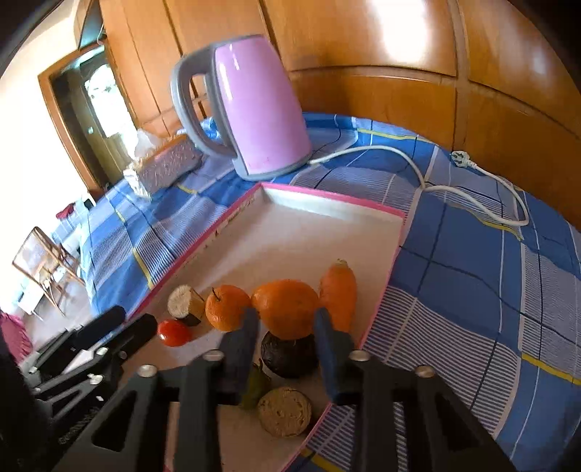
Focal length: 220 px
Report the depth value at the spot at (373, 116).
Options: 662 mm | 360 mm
360 mm
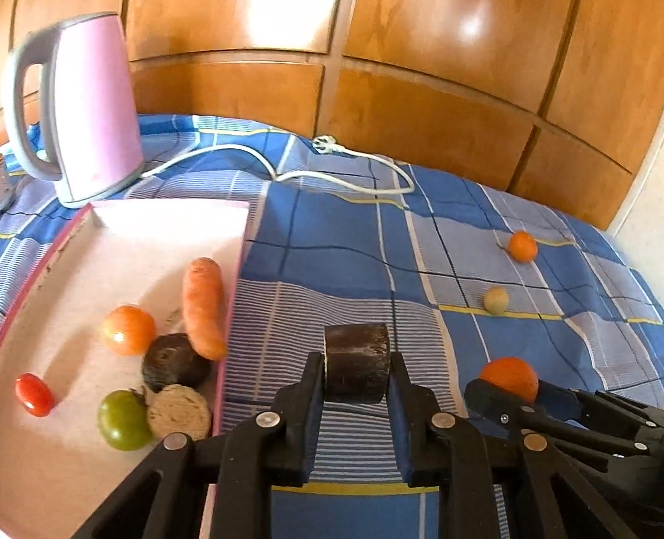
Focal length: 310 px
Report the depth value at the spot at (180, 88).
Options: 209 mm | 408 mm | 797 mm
408 mm
